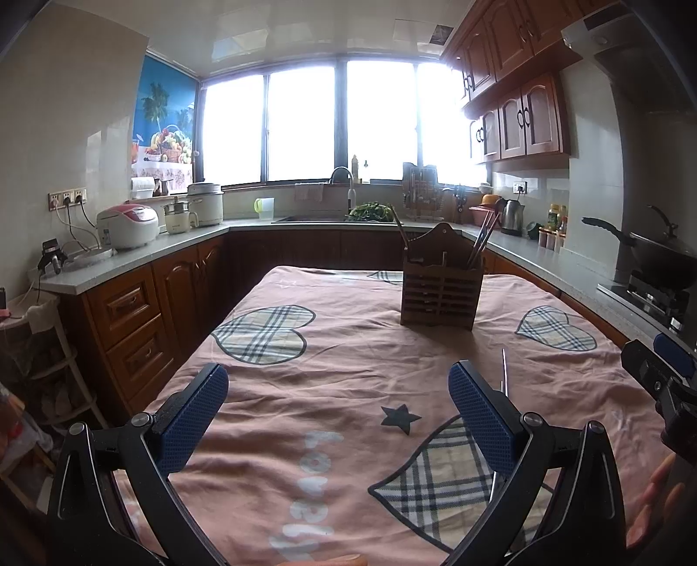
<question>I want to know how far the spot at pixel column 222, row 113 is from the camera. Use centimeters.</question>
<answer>Approx. 200.5 centimeters.</answer>
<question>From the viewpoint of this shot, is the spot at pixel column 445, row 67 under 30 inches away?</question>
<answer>No.</answer>
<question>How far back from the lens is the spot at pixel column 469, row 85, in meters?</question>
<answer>Approx. 1.270 meters.</answer>
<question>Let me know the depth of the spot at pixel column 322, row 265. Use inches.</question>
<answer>Approx. 63.3 inches.</answer>
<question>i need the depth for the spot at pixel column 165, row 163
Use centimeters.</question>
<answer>Approx. 168.9 centimeters.</answer>
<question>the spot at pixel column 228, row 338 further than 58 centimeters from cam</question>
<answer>No.</answer>
